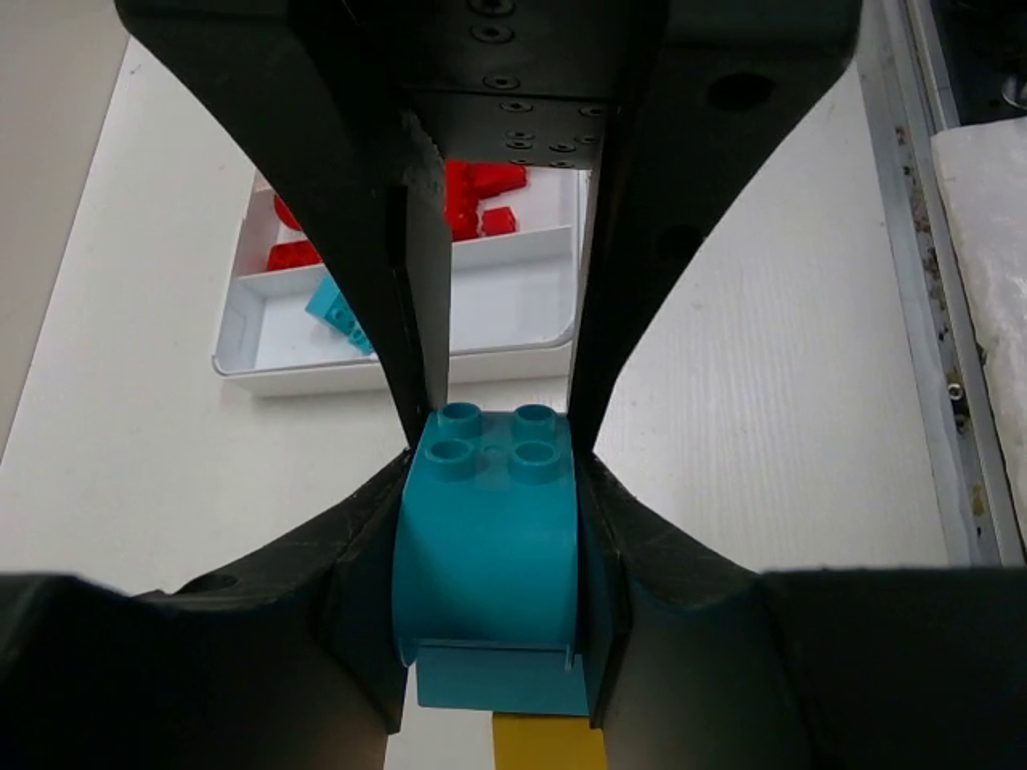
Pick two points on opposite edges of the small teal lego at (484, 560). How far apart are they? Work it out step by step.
Real size ≈ 6.0 cm
Endpoints: (477, 408), (492, 709)
Size in the image = √((492 − 477)² + (709 − 408)²) = 301 px
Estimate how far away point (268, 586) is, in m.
0.071
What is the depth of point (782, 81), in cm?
7.1
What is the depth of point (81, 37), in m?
0.627
